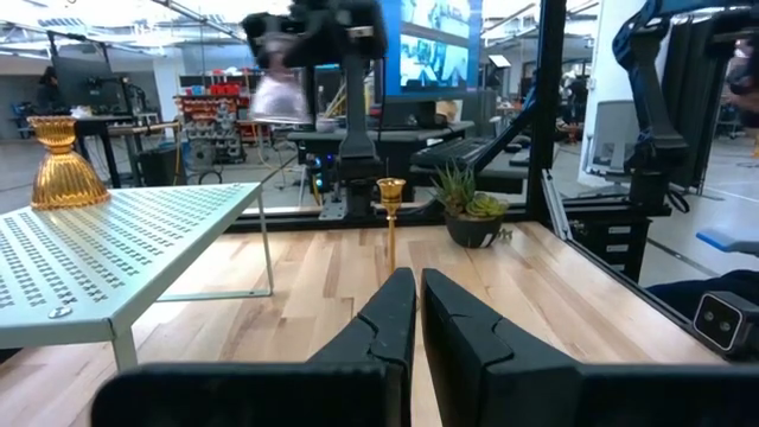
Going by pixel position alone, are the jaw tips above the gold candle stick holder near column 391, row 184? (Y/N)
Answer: N
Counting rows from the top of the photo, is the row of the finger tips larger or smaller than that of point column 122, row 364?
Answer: smaller
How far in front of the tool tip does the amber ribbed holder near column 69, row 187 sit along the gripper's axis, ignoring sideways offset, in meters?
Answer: 0.263 meters
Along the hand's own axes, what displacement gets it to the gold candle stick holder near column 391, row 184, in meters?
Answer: left 0.002 meters, down 0.052 meters, forward 0.298 meters
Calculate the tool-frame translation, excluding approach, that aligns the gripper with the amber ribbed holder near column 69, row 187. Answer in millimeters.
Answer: left 319 millimeters, down 46 millimeters
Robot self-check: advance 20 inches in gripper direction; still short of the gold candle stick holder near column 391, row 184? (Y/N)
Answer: N
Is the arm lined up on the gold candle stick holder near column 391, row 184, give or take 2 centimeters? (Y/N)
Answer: N
